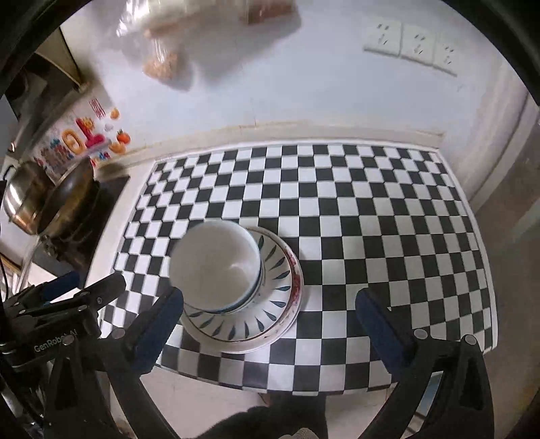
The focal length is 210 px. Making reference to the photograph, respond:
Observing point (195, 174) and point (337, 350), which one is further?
point (195, 174)

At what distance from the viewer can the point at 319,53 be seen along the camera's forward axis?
0.962 feet

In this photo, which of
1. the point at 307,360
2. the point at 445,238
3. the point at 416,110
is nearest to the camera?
the point at 307,360

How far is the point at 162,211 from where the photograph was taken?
17.13 inches

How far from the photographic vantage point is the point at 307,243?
34.4 cm

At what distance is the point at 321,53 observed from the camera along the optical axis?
0.292m

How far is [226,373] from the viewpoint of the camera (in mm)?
254

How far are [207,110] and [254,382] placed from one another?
566 millimetres

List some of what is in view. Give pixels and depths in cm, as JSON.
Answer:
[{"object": "plates", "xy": [270, 304], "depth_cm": 27.1}]

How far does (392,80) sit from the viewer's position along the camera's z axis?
1.001 feet

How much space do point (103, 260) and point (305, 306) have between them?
485 millimetres

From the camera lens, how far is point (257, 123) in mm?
471

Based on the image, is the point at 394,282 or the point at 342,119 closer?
the point at 394,282

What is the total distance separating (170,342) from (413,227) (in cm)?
47.9

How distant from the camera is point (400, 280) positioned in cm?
28.3

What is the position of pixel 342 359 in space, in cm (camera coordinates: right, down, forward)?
(10.6, 18.5, 24.2)

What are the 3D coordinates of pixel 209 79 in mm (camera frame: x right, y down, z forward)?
(-129, -333, 360)

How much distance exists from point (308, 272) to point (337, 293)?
0.058m
